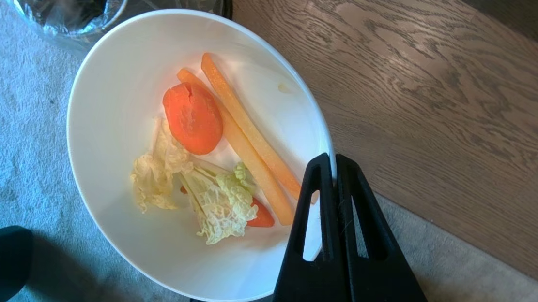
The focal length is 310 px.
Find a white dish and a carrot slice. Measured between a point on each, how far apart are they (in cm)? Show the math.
White dish: pixel (225, 272), depth: about 15.0 cm
Carrot slice: pixel (191, 109), depth: about 14.7 cm
Difference across the image: about 7.9 cm
Depth difference = 15.0 - 14.7 = 0.3 cm
Total distance = sqrt(difference across the image^2 + depth difference^2) = sqrt(7.9^2 + 0.3^2) = 7.9 cm
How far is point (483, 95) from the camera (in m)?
0.651
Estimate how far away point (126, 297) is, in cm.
92.8
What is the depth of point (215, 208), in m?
0.156
